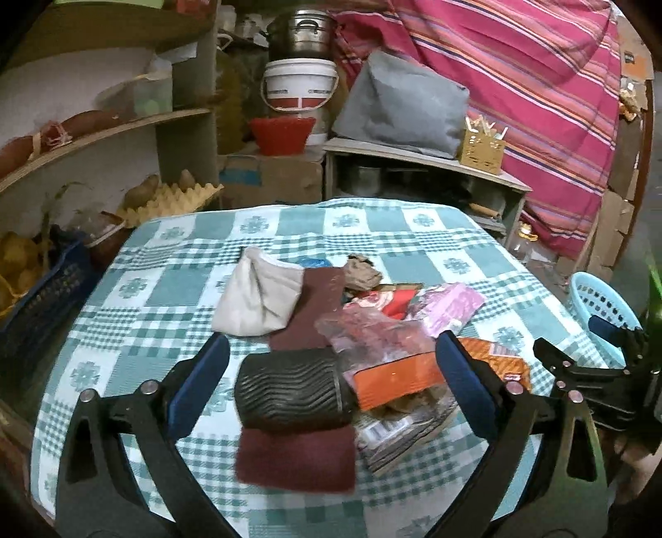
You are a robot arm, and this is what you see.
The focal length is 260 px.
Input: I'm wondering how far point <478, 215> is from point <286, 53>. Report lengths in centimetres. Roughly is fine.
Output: roughly 98 cm
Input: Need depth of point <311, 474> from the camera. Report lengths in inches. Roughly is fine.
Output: It's roughly 5 in from the lens.
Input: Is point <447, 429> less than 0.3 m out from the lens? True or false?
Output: true
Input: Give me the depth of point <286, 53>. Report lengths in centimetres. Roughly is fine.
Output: Looks like 72 cm.
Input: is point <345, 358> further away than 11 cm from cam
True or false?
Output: true
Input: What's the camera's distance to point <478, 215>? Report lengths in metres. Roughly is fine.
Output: Its depth is about 0.87 m.
